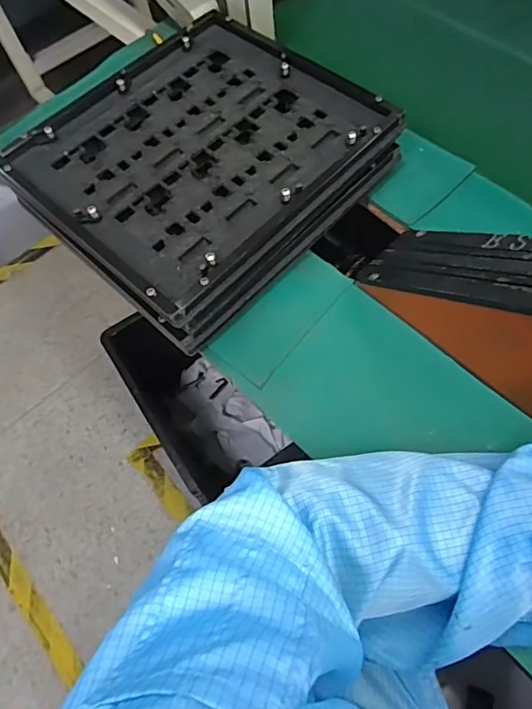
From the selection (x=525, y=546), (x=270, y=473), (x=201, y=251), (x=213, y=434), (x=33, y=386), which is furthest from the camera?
(x=33, y=386)

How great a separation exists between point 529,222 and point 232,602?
43.9cm

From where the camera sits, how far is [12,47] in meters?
1.40

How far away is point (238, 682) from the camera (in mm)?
196

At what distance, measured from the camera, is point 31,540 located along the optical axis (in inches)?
43.34

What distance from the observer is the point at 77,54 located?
1441 mm

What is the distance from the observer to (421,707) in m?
0.47

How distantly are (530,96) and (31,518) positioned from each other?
116.1 cm

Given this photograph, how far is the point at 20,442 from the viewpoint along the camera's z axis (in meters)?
1.19

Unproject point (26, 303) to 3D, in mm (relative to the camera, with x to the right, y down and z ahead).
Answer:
(-614, -133, 1346)

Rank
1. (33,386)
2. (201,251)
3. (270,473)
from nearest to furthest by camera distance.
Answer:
1. (270,473)
2. (201,251)
3. (33,386)

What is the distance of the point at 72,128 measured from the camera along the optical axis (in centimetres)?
50.9

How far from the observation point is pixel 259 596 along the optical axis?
253mm

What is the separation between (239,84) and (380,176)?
6.82 inches

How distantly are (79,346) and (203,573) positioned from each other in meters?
1.11

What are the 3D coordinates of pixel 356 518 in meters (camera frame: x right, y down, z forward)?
(0.059, 0.105, 0.333)

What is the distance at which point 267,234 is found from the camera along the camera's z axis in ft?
1.39

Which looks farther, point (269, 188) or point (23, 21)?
point (23, 21)

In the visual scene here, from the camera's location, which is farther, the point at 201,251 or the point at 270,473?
the point at 201,251

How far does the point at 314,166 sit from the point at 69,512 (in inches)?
37.13

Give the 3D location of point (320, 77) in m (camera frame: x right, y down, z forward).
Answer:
(0.055, -0.279, 0.503)

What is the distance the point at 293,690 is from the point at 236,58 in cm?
55.2

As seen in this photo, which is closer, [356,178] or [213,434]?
[356,178]
